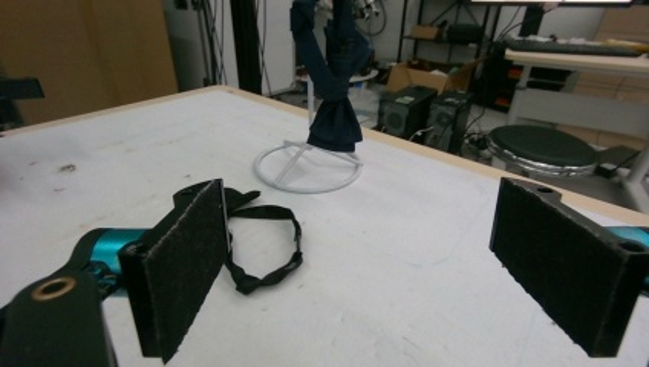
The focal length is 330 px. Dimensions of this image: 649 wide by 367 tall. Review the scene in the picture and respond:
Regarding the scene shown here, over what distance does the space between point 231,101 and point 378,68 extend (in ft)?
9.41

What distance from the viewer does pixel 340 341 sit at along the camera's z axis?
0.22 meters

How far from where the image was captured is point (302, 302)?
246 millimetres

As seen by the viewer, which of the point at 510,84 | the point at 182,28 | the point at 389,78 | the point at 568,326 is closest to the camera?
the point at 568,326

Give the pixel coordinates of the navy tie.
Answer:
(332, 84)

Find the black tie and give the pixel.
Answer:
(262, 230)

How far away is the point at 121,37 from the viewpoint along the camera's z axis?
1719 millimetres

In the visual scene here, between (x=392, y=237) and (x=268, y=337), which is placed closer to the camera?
(x=268, y=337)

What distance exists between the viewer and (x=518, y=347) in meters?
0.22

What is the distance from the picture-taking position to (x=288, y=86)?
8.780 feet

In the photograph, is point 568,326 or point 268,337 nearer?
point 568,326

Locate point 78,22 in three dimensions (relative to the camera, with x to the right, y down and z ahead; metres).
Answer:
(-1.164, -0.763, 1.565)

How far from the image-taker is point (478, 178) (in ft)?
1.34

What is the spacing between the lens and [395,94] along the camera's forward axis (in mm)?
1759

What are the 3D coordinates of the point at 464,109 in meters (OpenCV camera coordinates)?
(0.745, -0.391, 1.764)

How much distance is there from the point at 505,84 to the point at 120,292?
2.93m

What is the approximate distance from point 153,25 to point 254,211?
1940 mm

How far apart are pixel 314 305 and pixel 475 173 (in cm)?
28.0

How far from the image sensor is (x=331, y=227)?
0.32m
